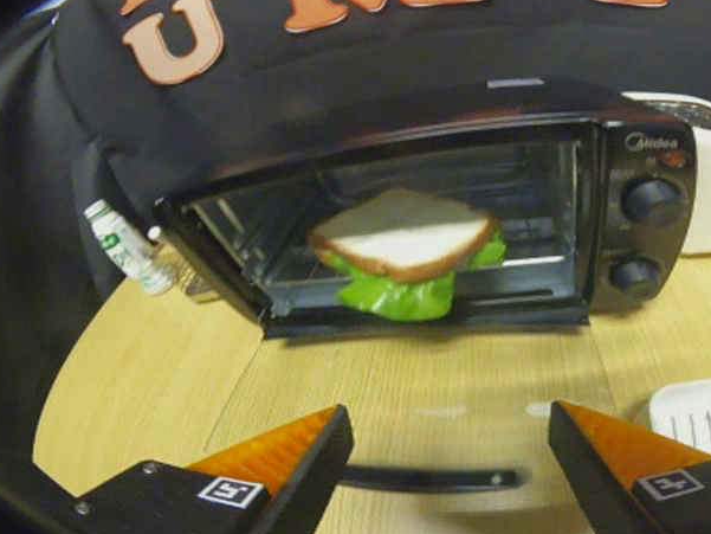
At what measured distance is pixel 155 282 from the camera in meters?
0.608

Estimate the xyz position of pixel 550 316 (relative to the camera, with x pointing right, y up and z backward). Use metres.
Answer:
(0.143, -0.042, -0.258)

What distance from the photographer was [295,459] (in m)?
0.108

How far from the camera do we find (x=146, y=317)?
57.2 cm

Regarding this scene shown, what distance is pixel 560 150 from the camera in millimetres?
197

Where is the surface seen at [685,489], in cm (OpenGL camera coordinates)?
(7.3, -6.2, -5.1)

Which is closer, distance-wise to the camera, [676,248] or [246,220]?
[676,248]

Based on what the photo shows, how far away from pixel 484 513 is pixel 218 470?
0.603 feet

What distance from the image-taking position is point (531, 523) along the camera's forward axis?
16.9 centimetres

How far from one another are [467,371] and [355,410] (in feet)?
0.318

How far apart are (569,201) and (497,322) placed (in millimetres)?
122

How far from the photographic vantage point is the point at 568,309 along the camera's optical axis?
24.9 cm

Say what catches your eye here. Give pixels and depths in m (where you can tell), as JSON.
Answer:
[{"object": "black toaster oven", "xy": [628, 194], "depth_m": 0.170}, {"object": "small white bottle", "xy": [127, 246], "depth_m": 0.546}, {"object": "white rectangular tray", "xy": [706, 415]}]

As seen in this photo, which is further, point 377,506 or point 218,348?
point 218,348

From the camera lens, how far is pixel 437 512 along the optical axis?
0.201 meters

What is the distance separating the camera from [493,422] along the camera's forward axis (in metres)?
0.236

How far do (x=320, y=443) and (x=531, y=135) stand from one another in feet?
0.624
